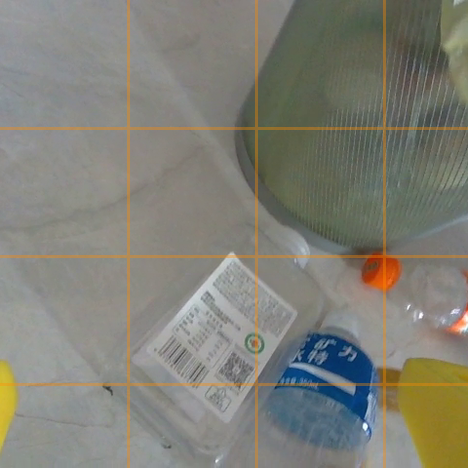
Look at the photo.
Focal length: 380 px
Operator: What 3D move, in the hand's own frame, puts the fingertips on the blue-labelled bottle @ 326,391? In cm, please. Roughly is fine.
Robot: right 7, then down 11, then forward 9
